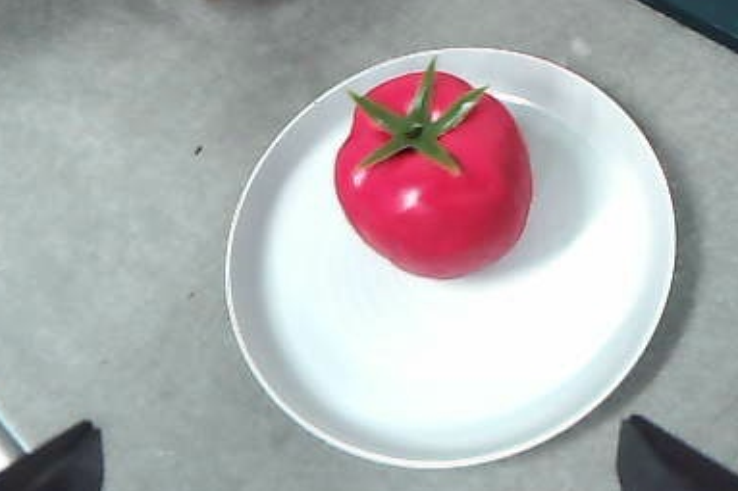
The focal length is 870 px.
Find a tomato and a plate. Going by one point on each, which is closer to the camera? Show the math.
Tomato: at (436, 174), depth ≈ 31.5 cm
Plate: at (365, 359), depth ≈ 36.1 cm
Depths: 31.5 < 36.1
Closer to the camera: tomato
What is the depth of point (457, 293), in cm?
36.1
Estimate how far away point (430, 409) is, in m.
0.345
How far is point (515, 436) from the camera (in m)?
0.325
